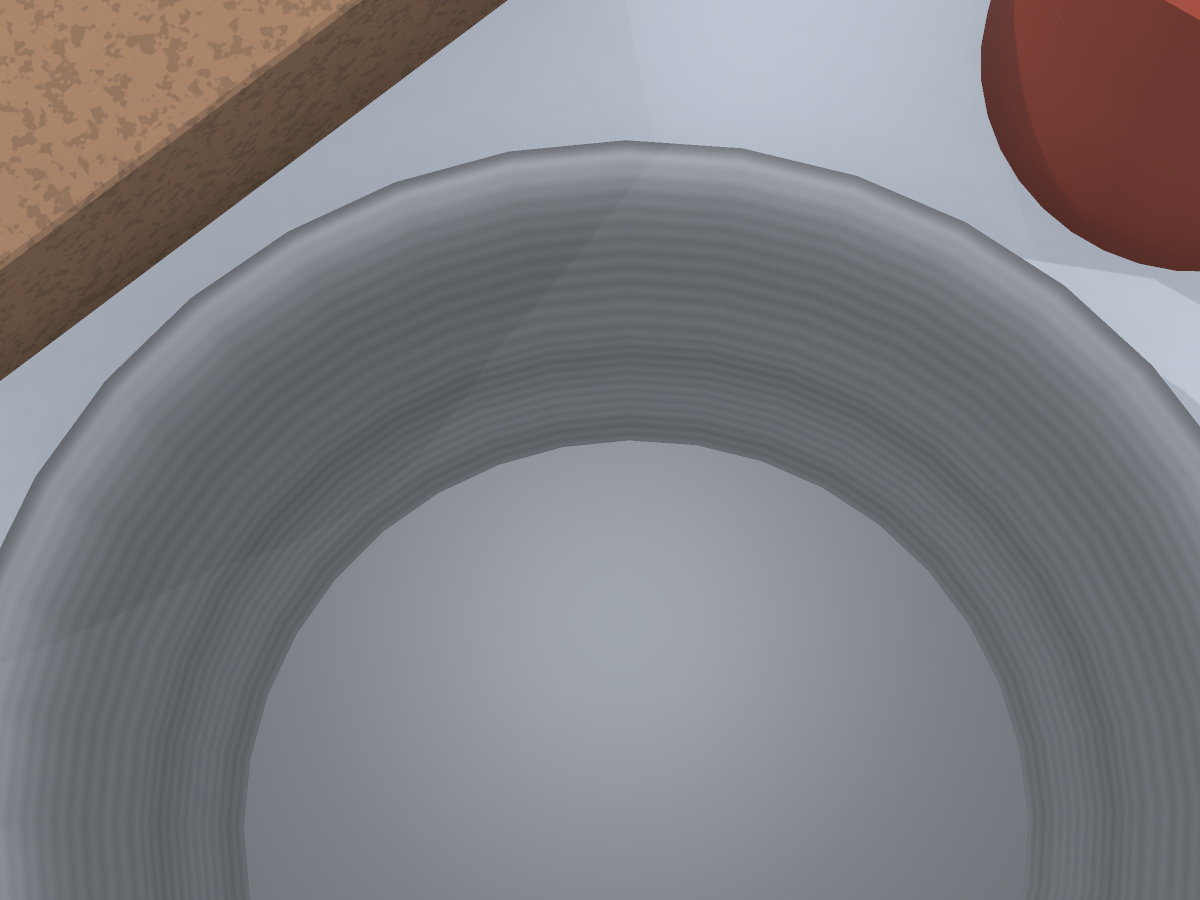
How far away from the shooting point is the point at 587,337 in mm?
618

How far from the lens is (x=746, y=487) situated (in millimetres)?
619

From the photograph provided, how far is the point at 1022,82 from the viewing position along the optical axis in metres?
0.604

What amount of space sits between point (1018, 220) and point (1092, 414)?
0.038 meters

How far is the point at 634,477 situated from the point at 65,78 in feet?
0.338

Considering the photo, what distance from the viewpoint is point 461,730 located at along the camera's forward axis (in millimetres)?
610

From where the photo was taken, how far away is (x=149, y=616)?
1.991 ft

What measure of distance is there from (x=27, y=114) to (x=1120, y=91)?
15.3cm

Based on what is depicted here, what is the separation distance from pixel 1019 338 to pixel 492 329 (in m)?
0.078

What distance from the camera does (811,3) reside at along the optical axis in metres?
0.641

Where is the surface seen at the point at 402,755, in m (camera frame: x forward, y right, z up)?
(0.609, -0.029, -0.045)

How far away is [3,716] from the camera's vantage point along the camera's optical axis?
23.61 inches

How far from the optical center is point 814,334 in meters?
0.617

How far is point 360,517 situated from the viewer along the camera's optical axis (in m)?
0.616

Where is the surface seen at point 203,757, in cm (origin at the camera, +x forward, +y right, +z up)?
(60.6, -5.8, -4.5)

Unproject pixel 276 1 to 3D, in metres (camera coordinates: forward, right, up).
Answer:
(0.593, -0.046, 0.064)

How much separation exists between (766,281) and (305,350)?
0.226ft

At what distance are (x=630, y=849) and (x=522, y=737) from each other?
0.023m
